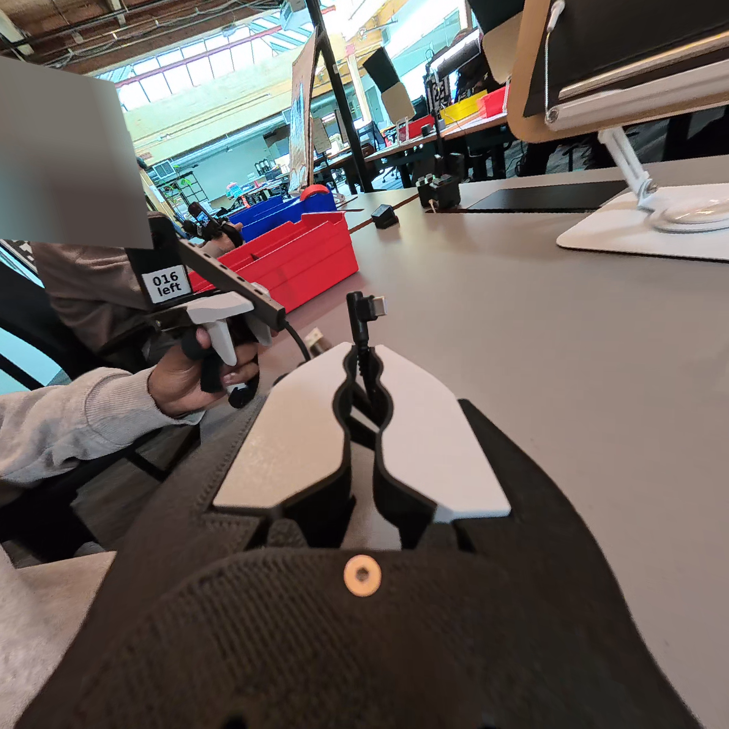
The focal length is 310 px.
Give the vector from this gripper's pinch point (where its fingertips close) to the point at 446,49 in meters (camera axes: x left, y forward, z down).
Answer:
(-0.466, 1.594, -1.784)

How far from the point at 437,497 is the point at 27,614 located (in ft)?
0.91

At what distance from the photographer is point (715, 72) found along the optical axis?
20.3 centimetres

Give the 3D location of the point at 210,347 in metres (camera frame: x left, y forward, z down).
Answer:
(0.135, 0.268, -0.015)

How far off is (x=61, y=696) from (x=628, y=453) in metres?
0.24

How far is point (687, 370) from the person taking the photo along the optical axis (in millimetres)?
203

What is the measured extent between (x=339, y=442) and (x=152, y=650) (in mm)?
48

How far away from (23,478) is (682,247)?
68.9 cm

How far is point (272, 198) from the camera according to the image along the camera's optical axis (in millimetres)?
1439

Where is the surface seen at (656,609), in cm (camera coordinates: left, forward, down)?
(-12.2, 12.8, 10.3)

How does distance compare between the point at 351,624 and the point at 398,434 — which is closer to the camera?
the point at 351,624

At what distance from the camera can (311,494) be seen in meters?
0.07

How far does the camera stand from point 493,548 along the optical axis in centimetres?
5.8

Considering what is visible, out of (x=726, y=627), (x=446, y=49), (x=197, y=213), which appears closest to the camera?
(x=726, y=627)

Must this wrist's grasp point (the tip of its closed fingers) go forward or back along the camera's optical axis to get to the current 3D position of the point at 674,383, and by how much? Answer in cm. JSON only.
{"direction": "forward", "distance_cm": 5.3}

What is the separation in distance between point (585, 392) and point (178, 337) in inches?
15.22

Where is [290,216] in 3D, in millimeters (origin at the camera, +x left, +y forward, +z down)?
(210, 871, -420)

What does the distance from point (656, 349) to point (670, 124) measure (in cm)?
200.6

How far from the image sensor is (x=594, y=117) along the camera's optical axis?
0.27m

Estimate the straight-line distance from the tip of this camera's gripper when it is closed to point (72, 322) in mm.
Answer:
1228

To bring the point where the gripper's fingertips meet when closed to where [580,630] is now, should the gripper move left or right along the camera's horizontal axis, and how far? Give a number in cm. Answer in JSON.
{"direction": "right", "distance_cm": 3.2}

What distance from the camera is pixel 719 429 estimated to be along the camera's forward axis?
170mm

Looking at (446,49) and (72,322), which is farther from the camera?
(446,49)

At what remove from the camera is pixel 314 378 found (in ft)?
0.34

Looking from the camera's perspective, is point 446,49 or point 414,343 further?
point 446,49

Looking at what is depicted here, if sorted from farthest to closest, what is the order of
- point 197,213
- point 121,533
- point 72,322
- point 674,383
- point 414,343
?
point 121,533
point 197,213
point 72,322
point 414,343
point 674,383

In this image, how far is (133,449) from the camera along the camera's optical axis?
1.204 feet
